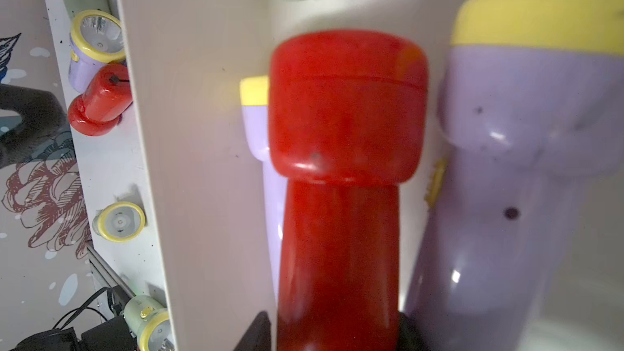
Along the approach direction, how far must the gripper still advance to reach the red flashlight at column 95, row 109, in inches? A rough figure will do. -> 9
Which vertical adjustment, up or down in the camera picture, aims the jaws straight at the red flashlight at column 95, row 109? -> up
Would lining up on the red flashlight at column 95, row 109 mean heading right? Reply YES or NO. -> NO.
